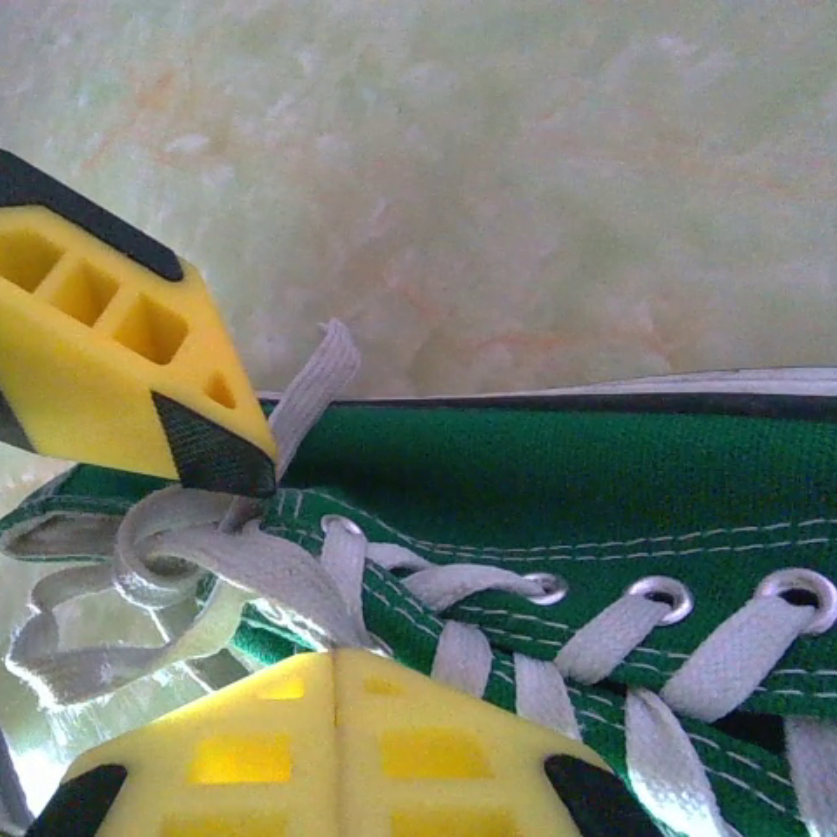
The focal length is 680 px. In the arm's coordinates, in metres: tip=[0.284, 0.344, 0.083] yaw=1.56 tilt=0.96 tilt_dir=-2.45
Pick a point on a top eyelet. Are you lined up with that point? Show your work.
Top eyelet: pixel (796, 579)
Where the gripper would land if it went straight down: (558, 648)
Error right in the image ≈ 0.050 m
Error up in the image ≈ 0.013 m
Image right, in the arm's axes = (cos(yaw), sin(yaw)) = (cos(1.56), sin(1.56)) = (0.011, 1.000)
Image up, in the arm's axes = (-sin(yaw), cos(yaw)) = (-1.000, 0.011)
Move = error right × image right + error up × image up = 0.050 × (0.011, 1.000) + 0.013 × (-1.000, 0.011) = (-0.012, 0.050) m
New position = tip + move = (0.284, 0.344) + (-0.012, 0.050) = (0.272, 0.394) m
Length of the move = √((-0.012)² + 0.050²) = 0.051 m
Lined up (within 0.02 m)? 0.051 ≥ 0.02, so no
